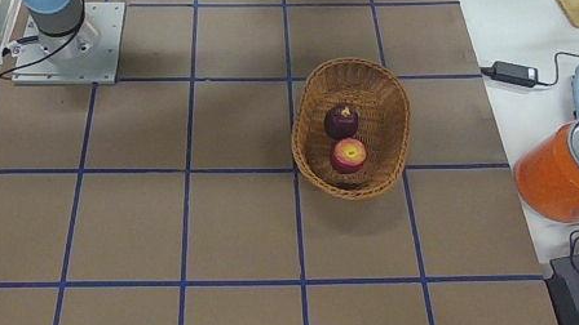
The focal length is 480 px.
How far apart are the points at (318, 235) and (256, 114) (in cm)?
31.2
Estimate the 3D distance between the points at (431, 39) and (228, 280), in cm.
78.8
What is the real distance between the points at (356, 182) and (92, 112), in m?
0.630
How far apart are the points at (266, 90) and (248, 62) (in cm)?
9.6
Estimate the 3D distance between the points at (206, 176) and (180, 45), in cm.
36.4
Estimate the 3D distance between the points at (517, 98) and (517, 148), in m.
0.148
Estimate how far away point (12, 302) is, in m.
0.930
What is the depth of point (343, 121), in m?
1.015
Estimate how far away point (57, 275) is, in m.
0.953
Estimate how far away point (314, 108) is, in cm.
111.3
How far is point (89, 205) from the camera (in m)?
1.028
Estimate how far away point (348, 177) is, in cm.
103.3
